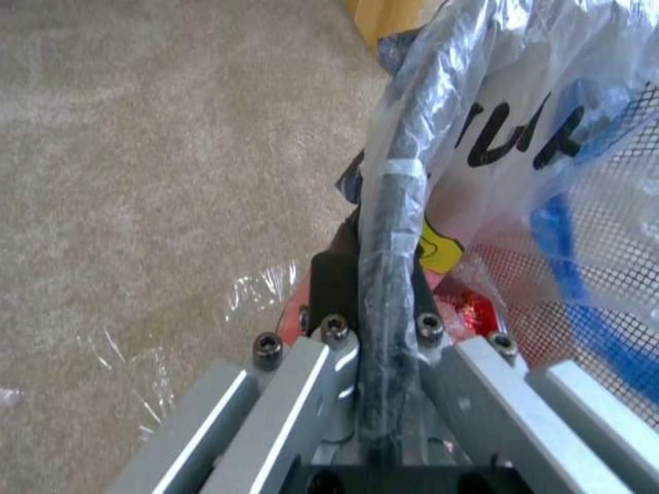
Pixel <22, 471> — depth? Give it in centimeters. 35.3
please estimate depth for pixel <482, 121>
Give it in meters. 0.141
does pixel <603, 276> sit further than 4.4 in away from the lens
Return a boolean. True
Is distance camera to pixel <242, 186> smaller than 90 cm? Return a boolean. True
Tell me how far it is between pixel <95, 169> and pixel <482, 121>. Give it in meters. 0.560
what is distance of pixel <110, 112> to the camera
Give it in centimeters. 55.5
